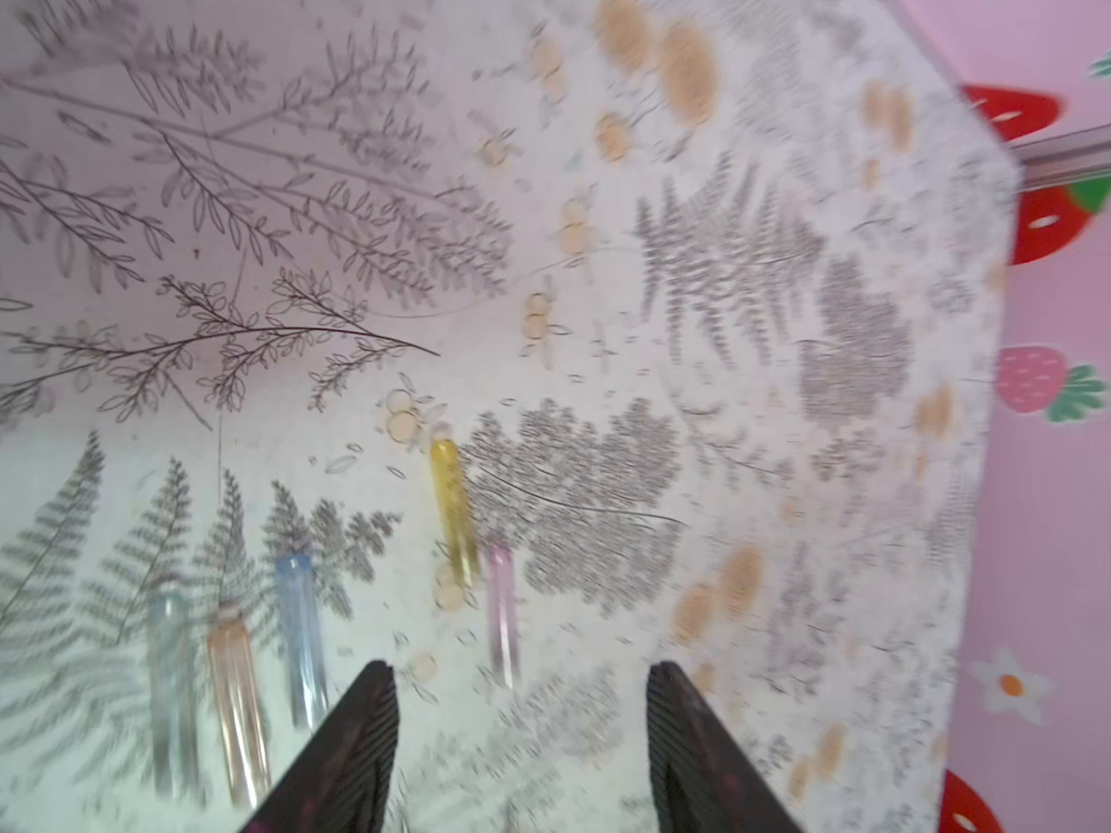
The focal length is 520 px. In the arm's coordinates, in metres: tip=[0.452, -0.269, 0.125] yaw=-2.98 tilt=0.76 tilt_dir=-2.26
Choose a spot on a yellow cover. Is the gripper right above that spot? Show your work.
Yellow cover: pixel (453, 507)
Where the gripper would land: (373, 559)
Offset right in the image ≈ 0.026 m
Offset up in the image ≈ 0.013 m
Image right, in the arm's axes = (cos(yaw), sin(yaw)) = (cos(-2.98), sin(-2.98)) = (-0.987, -0.161)
Image up, in the arm's axes = (-sin(yaw), cos(yaw)) = (0.161, -0.987)
Move = offset right × image right + offset up × image up = 0.026 × (-0.987, -0.161) + 0.013 × (0.161, -0.987) = (-0.024, -0.017) m
New position = tip + move = (0.452, -0.269) + (-0.024, -0.017) = (0.428, -0.286) m
Length of the move = √((-0.024)² + (-0.017)²) = 0.029 m
Lined up (within 0.02 m)? 0.029 ≥ 0.02, so no
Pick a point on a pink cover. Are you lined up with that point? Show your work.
Pink cover: pixel (503, 612)
Where the gripper would land: (373, 559)
Offset right in the image ≈ 0.048 m
Offset up in the image ≈ -0.027 m
Image right, in the arm's axes = (cos(yaw), sin(yaw)) = (cos(-2.98), sin(-2.98)) = (-0.987, -0.161)
Image up, in the arm's axes = (-sin(yaw), cos(yaw)) = (0.161, -0.987)
Move = offset right × image right + offset up × image up = 0.048 × (-0.987, -0.161) + (-0.027) × (0.161, -0.987) = (-0.052, 0.019) m
New position = tip + move = (0.452, -0.269) + (-0.052, 0.019) = (0.400, -0.250) m
Length of the move = √((-0.052)² + 0.019²) = 0.055 m
Lined up (within 0.02 m)? 0.055 ≥ 0.02, so no
